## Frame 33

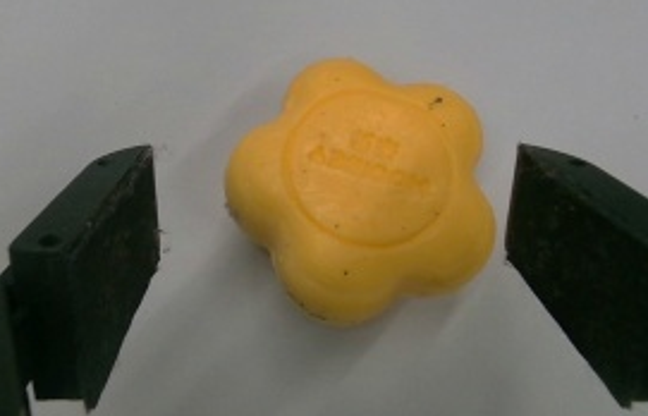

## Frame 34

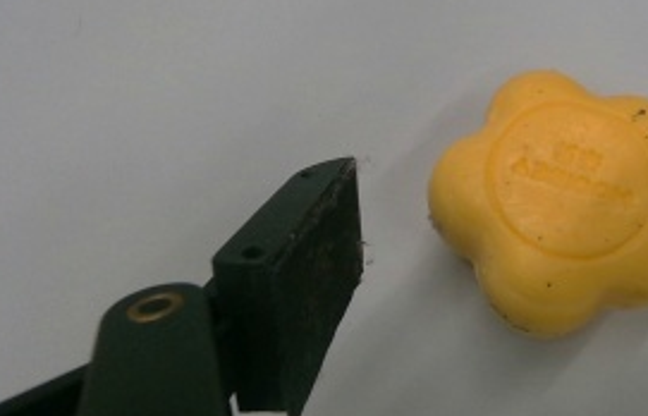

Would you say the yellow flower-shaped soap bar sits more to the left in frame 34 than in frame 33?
no
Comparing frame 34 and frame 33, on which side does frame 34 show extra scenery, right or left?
left
